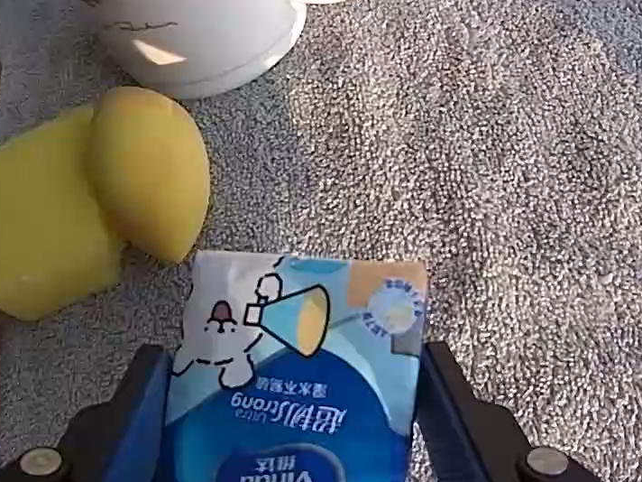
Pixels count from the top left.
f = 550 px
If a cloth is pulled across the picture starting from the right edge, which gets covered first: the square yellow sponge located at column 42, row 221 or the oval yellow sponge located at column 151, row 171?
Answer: the oval yellow sponge
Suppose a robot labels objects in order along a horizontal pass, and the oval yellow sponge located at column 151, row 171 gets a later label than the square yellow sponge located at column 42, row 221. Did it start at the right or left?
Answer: left
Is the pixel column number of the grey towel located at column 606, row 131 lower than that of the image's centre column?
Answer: no
